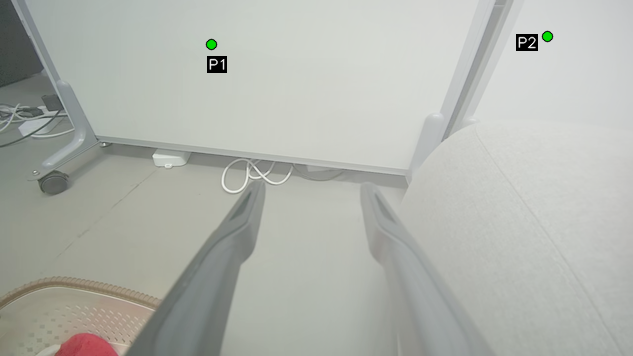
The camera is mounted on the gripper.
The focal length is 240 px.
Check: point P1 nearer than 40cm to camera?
Nope
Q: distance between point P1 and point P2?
65.8cm
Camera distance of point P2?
41.9cm
